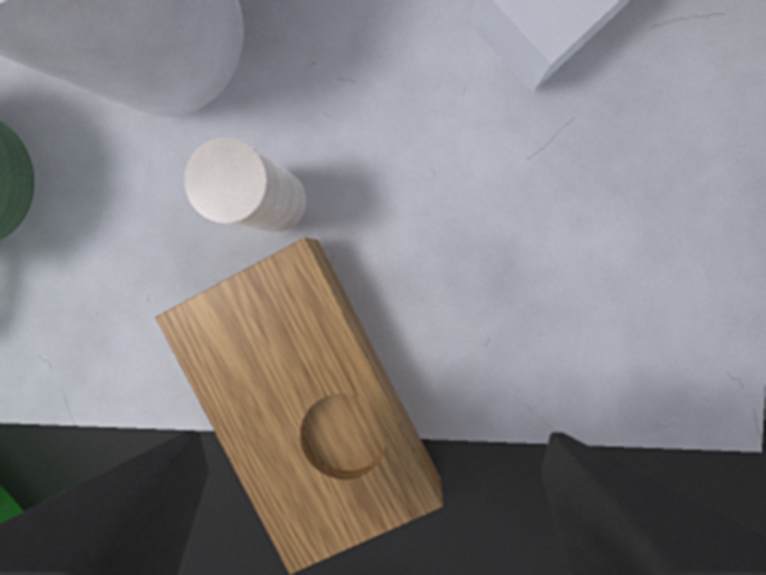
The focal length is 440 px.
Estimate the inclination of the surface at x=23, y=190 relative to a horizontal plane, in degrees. roughly 80°
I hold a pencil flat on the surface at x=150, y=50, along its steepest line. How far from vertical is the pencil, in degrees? roughly 3°
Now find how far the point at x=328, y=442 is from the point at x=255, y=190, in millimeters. roughly 114 millimeters
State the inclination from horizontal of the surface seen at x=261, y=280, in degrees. roughly 0°
